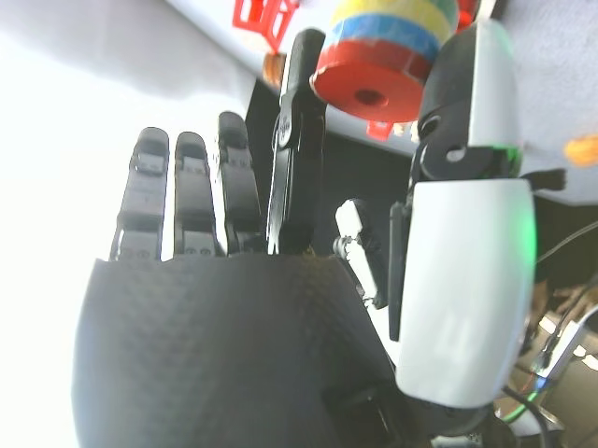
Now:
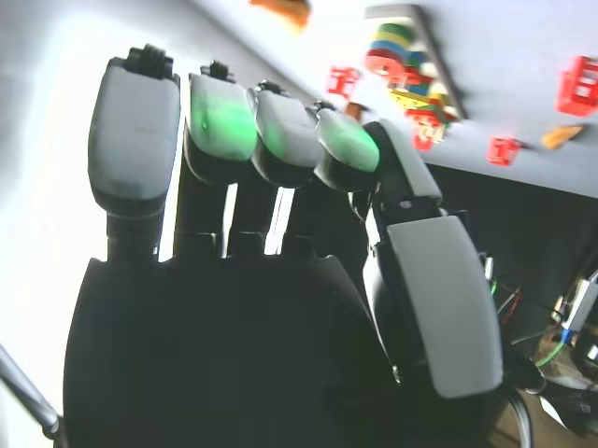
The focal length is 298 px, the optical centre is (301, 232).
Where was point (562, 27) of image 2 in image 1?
out of view
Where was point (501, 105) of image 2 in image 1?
[556, 89]
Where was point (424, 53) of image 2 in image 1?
out of view
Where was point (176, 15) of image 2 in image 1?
out of view
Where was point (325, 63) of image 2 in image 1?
out of view
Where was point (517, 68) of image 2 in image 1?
out of view
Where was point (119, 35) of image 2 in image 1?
out of view
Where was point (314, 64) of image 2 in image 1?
out of view
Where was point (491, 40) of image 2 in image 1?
out of view
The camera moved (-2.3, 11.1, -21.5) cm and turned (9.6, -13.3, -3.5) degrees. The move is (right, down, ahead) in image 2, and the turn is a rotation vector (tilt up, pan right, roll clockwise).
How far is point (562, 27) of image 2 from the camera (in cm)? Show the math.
Same point in image 1: out of view, so can't triangulate
Depth by eye ≈ 24.0 cm
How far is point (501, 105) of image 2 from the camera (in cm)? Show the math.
Same point in image 1: (556, 89)
Lens distortion: too large to triangulate
Depth by eye ≈ 40.0 cm
